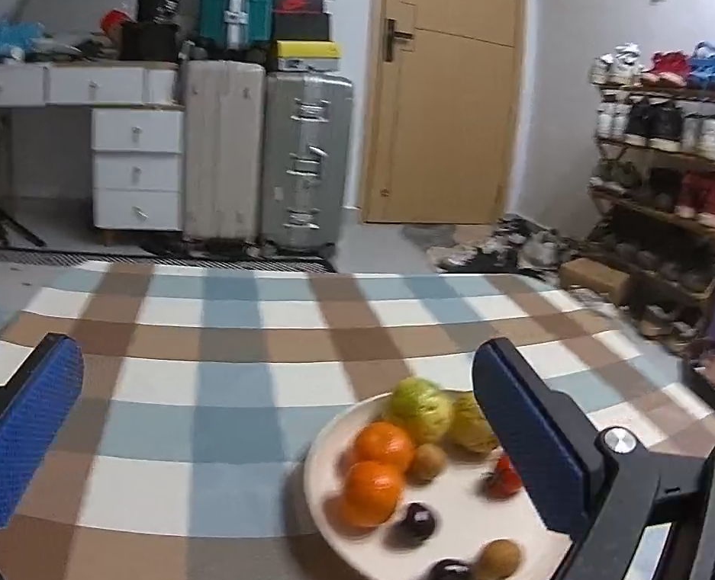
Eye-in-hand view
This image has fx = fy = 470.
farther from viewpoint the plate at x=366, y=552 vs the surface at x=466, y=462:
The surface at x=466, y=462.
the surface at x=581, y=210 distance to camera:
2.58 m.
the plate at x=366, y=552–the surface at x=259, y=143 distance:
1.92 m.
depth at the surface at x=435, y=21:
2.58 m.
